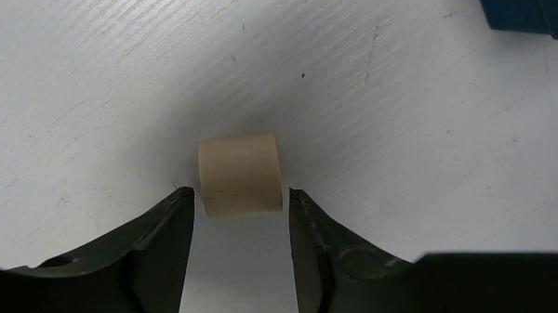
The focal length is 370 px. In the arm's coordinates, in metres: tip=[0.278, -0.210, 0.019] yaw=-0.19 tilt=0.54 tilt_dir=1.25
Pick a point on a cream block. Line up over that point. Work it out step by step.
Cream block: pixel (240, 176)
Spot straight below the gripper: (240, 196)
Error right in the picture ≈ 0.000 m
Error up in the picture ≈ 0.015 m
Picture right, in the arm's axes = (cos(yaw), sin(yaw)) = (cos(-0.19), sin(-0.19)) = (0.982, -0.189)
Picture up, in the arm's axes = (-sin(yaw), cos(yaw)) = (0.189, 0.982)
Move = error right · picture right + error up · picture up = 0.000 · (0.982, -0.189) + 0.015 · (0.189, 0.982) = (0.003, 0.015) m
Goal = tip + move = (0.278, -0.210) + (0.003, 0.015) = (0.281, -0.195) m
Distance to move = √(0.003² + 0.015²) = 0.015 m
Lined up before moving (within 0.02 m)? 0.015 < 0.02, so yes
